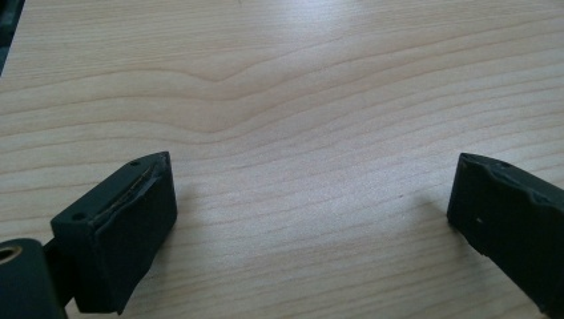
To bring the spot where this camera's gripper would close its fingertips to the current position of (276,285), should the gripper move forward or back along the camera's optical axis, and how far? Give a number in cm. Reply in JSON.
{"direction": "back", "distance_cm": 2.4}

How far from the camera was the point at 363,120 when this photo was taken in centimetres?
11.2

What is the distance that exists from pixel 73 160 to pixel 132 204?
5.8cm

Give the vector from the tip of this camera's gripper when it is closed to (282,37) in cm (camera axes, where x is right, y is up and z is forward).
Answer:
(-1.0, 5.7, 1.9)

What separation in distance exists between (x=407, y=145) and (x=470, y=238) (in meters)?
0.037

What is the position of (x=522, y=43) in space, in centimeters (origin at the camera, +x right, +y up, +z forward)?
(10.7, 5.2, 12.8)

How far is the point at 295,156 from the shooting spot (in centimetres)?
10.6

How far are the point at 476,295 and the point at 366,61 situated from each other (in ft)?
0.309

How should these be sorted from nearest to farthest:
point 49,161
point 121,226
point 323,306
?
1. point 121,226
2. point 323,306
3. point 49,161

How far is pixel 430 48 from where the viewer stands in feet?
0.417

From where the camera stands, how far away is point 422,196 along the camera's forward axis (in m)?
0.099

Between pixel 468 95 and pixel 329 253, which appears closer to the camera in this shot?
pixel 329 253

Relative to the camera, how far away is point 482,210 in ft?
0.226

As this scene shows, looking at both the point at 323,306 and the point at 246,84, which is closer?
the point at 323,306

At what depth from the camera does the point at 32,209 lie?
98mm

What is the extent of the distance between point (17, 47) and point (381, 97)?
16.2cm

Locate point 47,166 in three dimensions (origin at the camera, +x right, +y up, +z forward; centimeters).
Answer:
(-8.6, -0.3, 10.5)

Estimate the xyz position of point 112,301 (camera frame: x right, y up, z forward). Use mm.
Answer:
(-36, -30, 61)

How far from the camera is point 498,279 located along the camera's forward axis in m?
0.087

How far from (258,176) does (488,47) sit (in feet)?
0.386

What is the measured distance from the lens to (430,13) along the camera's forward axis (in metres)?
0.137

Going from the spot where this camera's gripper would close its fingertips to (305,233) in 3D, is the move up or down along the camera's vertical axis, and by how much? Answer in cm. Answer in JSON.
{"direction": "down", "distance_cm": 2.2}

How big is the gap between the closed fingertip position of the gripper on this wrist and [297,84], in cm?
3.4

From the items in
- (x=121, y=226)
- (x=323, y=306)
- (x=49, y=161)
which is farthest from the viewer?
(x=49, y=161)

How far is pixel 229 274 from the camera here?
0.089 m
